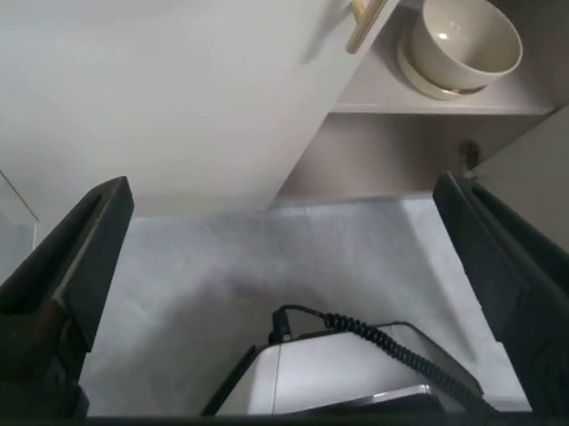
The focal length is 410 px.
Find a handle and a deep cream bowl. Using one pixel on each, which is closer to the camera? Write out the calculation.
Handle: pixel (365, 14), depth ≈ 32.9 cm
Deep cream bowl: pixel (465, 46), depth ≈ 57.8 cm
Depths: 32.9 < 57.8
Closer: handle
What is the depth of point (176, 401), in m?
0.71
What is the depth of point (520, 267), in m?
0.09
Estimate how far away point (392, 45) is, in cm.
57.4
